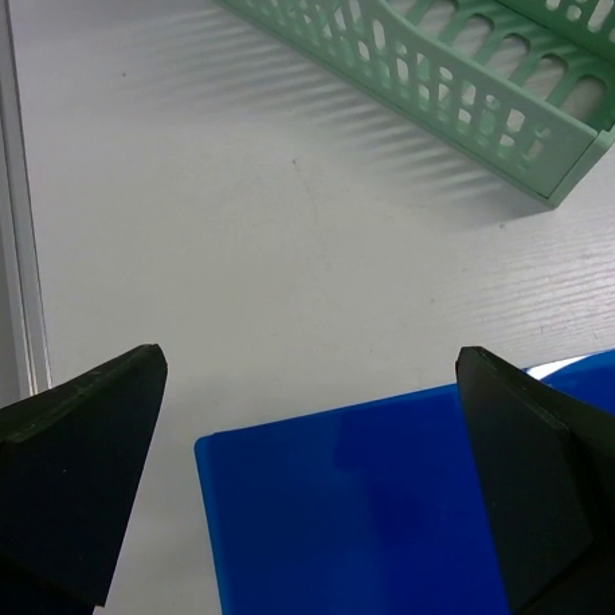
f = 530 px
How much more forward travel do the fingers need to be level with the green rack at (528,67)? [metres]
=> 0.194
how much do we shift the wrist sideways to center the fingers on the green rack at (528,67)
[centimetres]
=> 11.4 right
